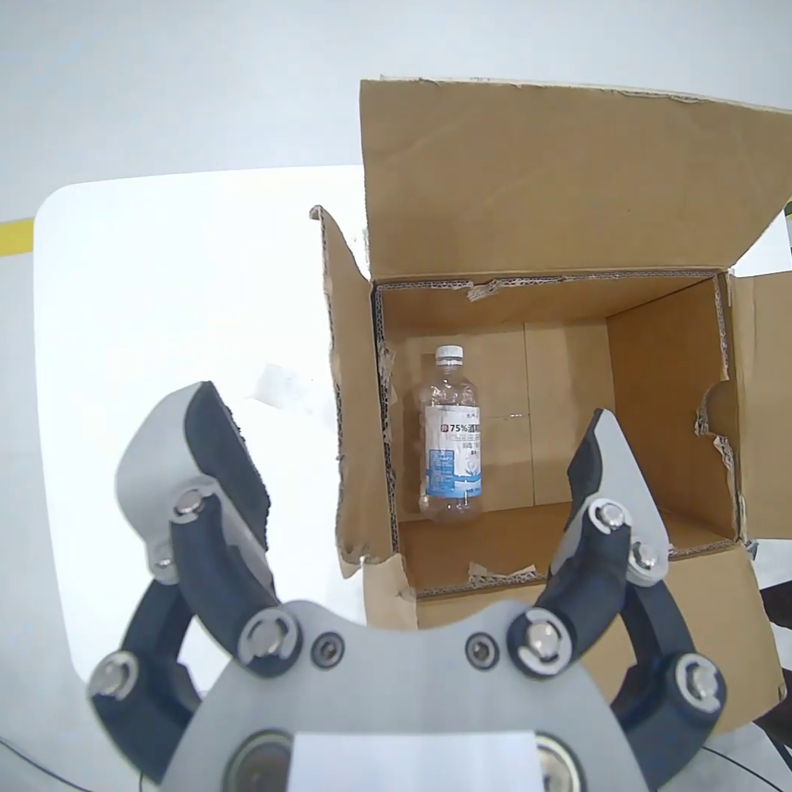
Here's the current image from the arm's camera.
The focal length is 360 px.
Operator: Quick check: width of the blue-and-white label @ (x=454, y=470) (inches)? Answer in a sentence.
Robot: The true width of the blue-and-white label @ (x=454, y=470) is 2.2 in.
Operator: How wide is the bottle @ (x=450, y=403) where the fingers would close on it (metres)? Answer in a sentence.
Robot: The estimated width of the bottle @ (x=450, y=403) is 0.058 m.
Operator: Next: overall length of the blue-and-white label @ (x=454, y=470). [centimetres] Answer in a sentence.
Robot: The overall length of the blue-and-white label @ (x=454, y=470) works out to 9.3 cm.
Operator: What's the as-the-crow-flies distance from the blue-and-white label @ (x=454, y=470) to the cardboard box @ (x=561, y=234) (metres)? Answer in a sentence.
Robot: Going straight from the blue-and-white label @ (x=454, y=470) to the cardboard box @ (x=561, y=234) covers 0.230 m.
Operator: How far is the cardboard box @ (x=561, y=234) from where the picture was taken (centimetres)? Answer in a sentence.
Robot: From the lens, the cardboard box @ (x=561, y=234) is about 25.3 cm away.
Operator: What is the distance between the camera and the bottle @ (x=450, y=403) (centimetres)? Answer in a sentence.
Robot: From the lens, the bottle @ (x=450, y=403) is about 37.4 cm away.
